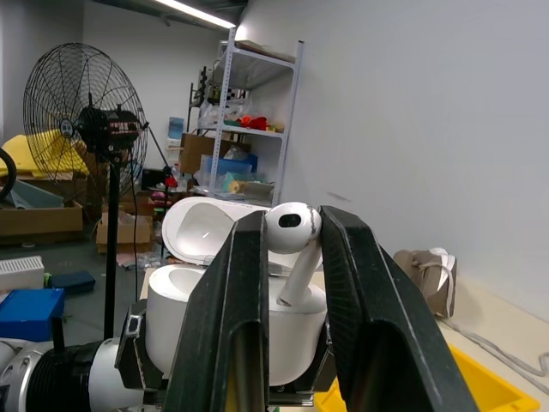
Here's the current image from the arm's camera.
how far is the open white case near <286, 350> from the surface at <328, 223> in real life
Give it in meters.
0.043 meters.

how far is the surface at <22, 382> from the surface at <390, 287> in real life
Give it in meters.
0.284 meters.

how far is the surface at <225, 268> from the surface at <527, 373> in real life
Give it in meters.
0.698 meters.

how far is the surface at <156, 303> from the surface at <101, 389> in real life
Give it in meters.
0.185 meters.

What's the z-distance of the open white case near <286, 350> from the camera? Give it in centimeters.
10.2 centimeters.

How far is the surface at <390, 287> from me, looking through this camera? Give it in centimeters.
6.3 centimeters.

